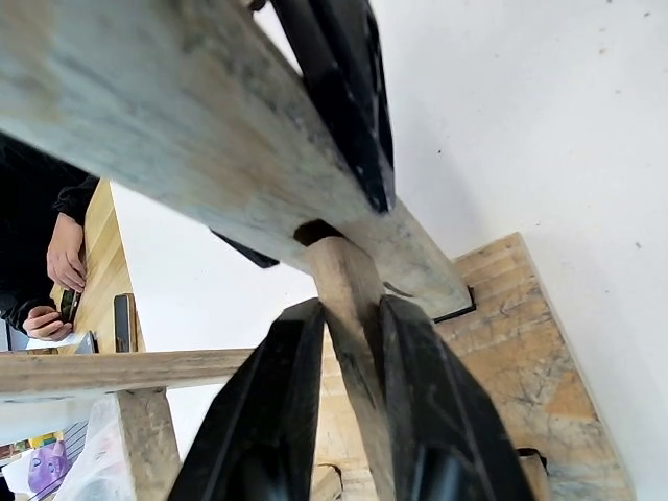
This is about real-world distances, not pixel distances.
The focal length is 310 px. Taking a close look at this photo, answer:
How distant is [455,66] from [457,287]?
0.14 meters

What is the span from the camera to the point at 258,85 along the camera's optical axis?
0.06 metres

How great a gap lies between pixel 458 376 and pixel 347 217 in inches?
2.05

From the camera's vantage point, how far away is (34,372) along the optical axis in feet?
0.32

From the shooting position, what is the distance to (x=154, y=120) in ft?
0.20

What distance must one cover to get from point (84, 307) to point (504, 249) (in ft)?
2.40

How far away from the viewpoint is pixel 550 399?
0.505 ft

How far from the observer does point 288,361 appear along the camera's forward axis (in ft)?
0.22

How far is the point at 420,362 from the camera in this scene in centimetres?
6.6

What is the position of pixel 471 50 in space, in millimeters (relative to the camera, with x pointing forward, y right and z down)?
(186, 76, -132)

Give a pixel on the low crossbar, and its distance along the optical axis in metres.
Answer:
(351,304), 0.090 metres

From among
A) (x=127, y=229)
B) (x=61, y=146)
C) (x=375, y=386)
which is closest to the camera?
(x=61, y=146)

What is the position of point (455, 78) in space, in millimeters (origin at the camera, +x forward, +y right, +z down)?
(191, 68, -118)

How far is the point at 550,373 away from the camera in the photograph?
0.15 m

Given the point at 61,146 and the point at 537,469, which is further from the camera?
the point at 537,469

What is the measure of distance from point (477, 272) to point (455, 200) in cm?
4.4

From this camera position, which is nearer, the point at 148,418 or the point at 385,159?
the point at 385,159

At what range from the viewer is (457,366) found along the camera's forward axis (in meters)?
0.07
